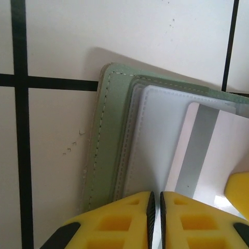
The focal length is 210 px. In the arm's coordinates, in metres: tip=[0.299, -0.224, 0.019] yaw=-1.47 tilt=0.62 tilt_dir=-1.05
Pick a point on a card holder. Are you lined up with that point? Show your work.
Card holder: pixel (105, 130)
Spot straight below the gripper: (153, 197)
Gap right in the image ≈ -0.021 m
Gap up in the image ≈ 0.034 m
Image right, in the arm's axes = (cos(yaw), sin(yaw)) = (cos(-1.47), sin(-1.47)) = (0.101, -0.995)
Image up, in the arm's axes = (-sin(yaw), cos(yaw)) = (0.995, 0.101)
Move = gap right × image right + gap up × image up = -0.021 × (0.101, -0.995) + 0.034 × (0.995, 0.101) = (0.032, 0.024) m
New position = tip + move = (0.299, -0.224) + (0.032, 0.024) = (0.331, -0.200) m
Length of the move = √(0.032² + 0.024²) = 0.040 m
Lined up (within 0.02 m)? 0.040 ≥ 0.02, so no
